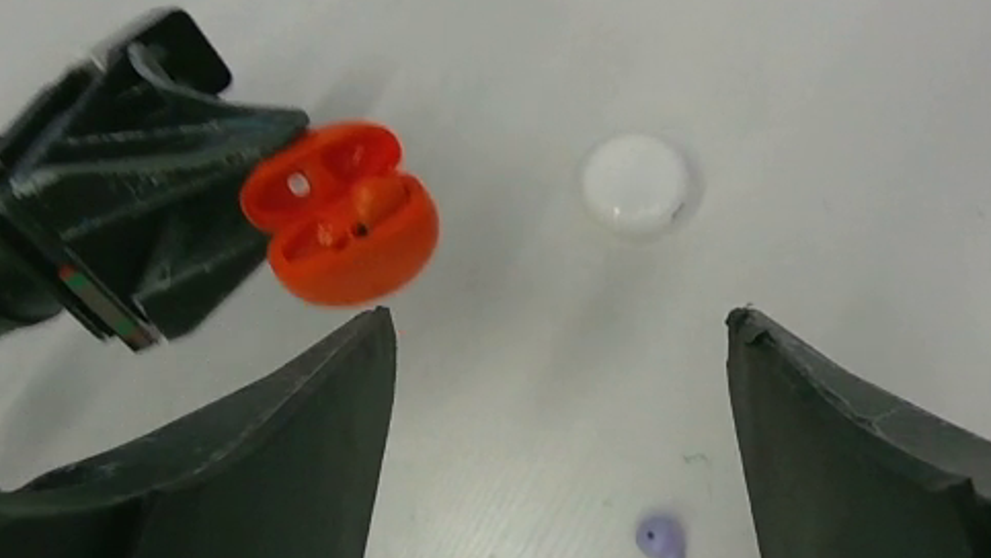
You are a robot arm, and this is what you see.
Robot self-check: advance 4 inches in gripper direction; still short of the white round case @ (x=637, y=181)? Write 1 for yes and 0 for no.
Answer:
1
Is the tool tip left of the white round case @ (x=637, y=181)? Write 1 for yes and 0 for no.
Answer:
1
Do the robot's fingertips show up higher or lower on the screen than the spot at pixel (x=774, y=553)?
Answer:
higher
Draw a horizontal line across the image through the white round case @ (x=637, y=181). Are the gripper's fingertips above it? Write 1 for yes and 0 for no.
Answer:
0
